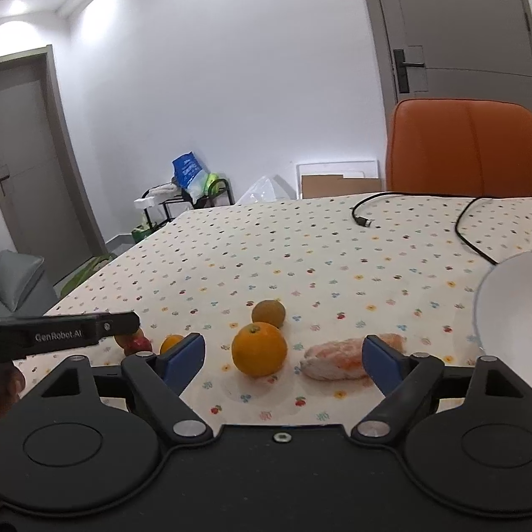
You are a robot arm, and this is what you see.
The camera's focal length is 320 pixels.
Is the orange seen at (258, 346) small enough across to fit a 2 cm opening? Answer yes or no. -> no
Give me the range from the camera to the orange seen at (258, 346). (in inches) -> The depth is 8.0 in.
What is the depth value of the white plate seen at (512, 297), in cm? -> 19.3 cm or so.
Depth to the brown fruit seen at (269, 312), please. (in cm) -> Roughly 24.9 cm from the viewpoint.
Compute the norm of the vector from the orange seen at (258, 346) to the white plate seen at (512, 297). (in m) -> 0.195 m or so.
